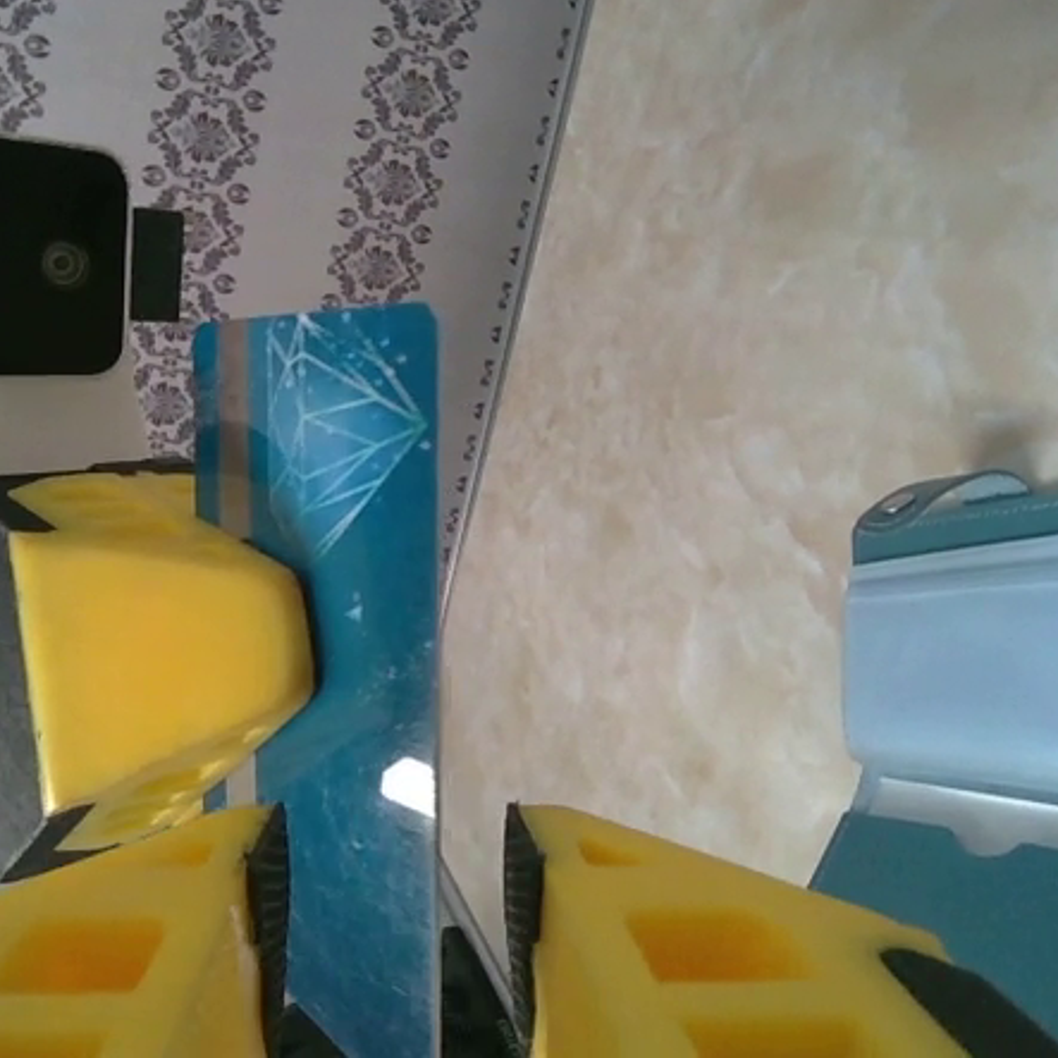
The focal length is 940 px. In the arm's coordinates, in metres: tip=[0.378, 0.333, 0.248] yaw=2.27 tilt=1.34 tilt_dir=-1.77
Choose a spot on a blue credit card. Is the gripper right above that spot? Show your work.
Blue credit card: at (314, 402)
Where the gripper would land: (417, 850)
Gap right in the picture: about 0.008 m, ignoring height (the point only appears left of the landing spot because of the viewpoint)
Gap up in the picture: about 0.044 m
Picture right, in the arm's axes = (cos(yaw), sin(yaw)) = (cos(2.27), sin(2.27)) = (-0.644, 0.765)
Picture up, in the arm's axes = (-sin(yaw), cos(yaw)) = (-0.765, -0.644)
Move = gap right * picture right + gap up * picture up = 0.008 * (-0.644, 0.765) + 0.044 * (-0.765, -0.644) = (-0.039, -0.022) m
New position = tip + move = (0.378, 0.333) + (-0.039, -0.022) = (0.339, 0.311) m
Length of the move = sqrt((-0.039)^2 + (-0.022)^2) = 0.045 m
Lined up (within 0.02 m)? 0.045 >= 0.02, so no
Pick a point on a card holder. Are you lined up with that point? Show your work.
Card holder: at (999, 669)
Where the gripper would land: (417, 850)
Gap right in the picture: about -0.091 m, ignoring height (the point only appears right of the landing spot because of the viewpoint)
Gap up in the picture: about 0.055 m
Picture right, in the arm's axes = (cos(yaw), sin(yaw)) = (cos(2.27), sin(2.27)) = (-0.644, 0.765)
Picture up, in the arm's axes = (-sin(yaw), cos(yaw)) = (-0.765, -0.644)
Move = gap right * picture right + gap up * picture up = -0.091 * (-0.644, 0.765) + 0.055 * (-0.765, -0.644) = (0.017, -0.105) m
New position = tip + move = (0.378, 0.333) + (0.017, -0.105) = (0.395, 0.228) m
Length of the move = sqrt(0.017^2 + (-0.105)^2) = 0.106 m
Lined up (within 0.02 m)? 0.106 >= 0.02, so no
